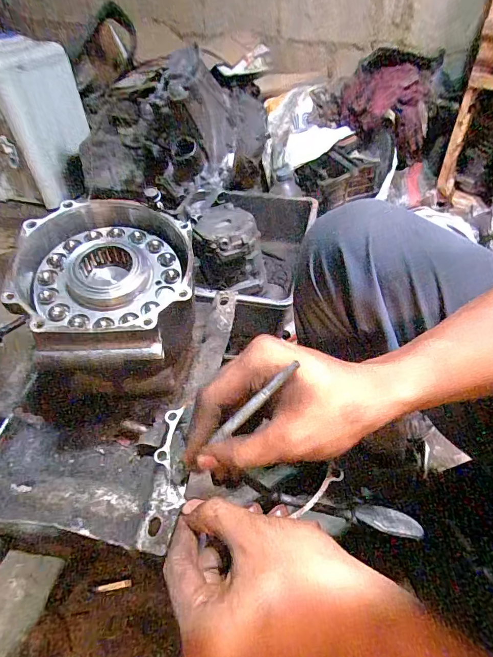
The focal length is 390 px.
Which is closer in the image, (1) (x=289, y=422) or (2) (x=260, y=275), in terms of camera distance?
(1) (x=289, y=422)

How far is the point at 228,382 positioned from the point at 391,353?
12.6 centimetres

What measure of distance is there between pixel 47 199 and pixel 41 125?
0.926ft

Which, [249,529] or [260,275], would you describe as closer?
[249,529]

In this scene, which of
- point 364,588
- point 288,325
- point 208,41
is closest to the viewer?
point 364,588

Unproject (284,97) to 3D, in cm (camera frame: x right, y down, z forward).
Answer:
(13.3, -80.5, 134.8)

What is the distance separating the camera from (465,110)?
1.113 m

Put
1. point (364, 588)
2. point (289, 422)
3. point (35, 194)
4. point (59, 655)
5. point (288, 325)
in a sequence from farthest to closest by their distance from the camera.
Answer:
point (35, 194), point (288, 325), point (59, 655), point (289, 422), point (364, 588)

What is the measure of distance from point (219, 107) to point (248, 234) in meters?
0.746

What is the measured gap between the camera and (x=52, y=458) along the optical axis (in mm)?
303

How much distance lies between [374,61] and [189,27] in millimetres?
894

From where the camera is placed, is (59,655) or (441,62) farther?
(441,62)

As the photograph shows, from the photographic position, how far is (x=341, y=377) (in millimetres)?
244

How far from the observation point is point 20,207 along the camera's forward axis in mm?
1446

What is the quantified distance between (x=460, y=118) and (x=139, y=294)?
1259mm

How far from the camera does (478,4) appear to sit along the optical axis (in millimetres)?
1221

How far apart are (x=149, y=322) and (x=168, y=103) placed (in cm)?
104.3

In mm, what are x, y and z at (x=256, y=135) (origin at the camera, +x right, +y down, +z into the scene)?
(34, -647, 1305)

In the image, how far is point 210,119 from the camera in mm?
1151

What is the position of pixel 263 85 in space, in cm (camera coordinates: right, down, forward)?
(6.4, -86.6, 138.6)

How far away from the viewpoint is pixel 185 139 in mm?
1144

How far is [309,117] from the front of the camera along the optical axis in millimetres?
1246

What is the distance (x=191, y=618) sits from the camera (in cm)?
18.7
